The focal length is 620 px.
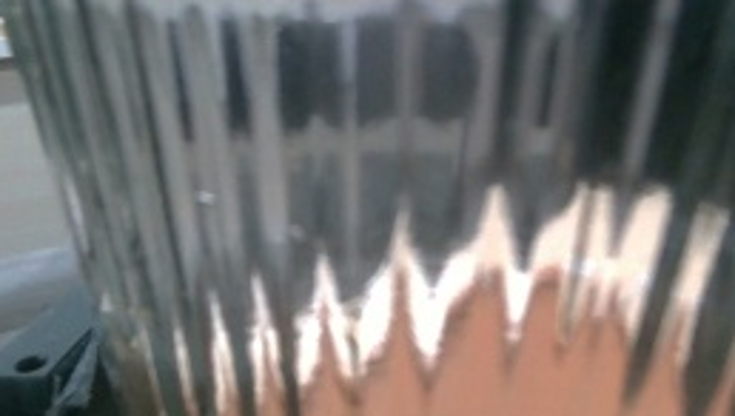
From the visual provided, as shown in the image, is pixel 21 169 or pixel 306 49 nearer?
pixel 306 49

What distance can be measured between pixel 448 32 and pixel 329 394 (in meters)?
0.03

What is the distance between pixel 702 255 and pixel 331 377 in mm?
32

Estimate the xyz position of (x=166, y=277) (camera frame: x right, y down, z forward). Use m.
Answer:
(-0.017, 0.006, 0.054)

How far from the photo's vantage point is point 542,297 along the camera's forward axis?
0.159 feet

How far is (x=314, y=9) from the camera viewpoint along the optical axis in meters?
0.04

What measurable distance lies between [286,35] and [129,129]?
16 millimetres

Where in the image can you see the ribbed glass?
(525, 229)

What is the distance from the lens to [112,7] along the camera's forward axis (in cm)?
4.5

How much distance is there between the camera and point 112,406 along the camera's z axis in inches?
2.88

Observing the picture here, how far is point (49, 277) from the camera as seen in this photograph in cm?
175.4

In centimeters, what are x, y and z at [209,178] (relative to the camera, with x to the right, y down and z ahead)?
(-1.2, -0.2, 4.9)

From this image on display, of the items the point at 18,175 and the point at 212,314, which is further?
the point at 18,175

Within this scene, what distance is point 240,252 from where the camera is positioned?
0.165ft

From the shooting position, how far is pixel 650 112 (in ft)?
0.14

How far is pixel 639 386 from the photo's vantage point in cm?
5.3

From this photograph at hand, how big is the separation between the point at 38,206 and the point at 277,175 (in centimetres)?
148.1
